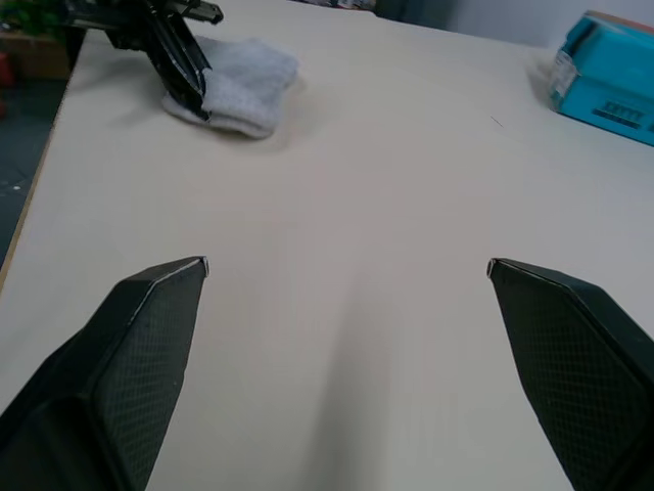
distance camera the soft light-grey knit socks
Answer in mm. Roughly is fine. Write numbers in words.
two hundred eighty-seven millimetres
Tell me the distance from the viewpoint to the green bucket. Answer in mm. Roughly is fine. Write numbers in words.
not visible
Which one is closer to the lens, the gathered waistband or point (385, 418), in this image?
not in frame
